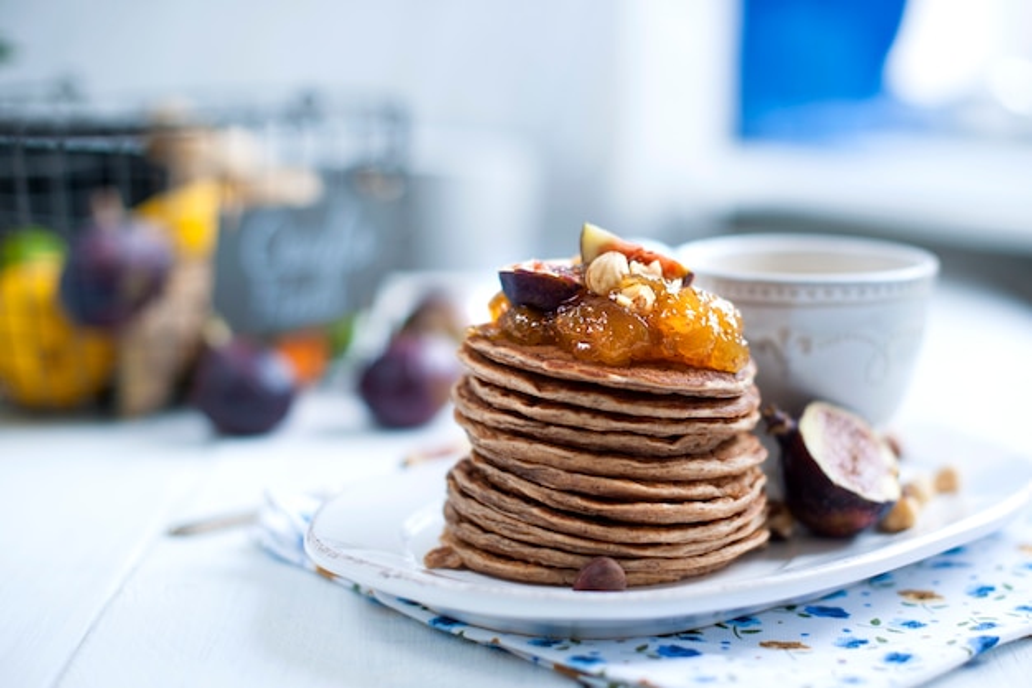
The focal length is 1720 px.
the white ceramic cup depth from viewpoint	617 millimetres
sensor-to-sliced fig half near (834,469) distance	591 millimetres
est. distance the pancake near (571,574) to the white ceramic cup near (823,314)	149 millimetres
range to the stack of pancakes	526 millimetres
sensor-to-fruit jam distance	534 millimetres
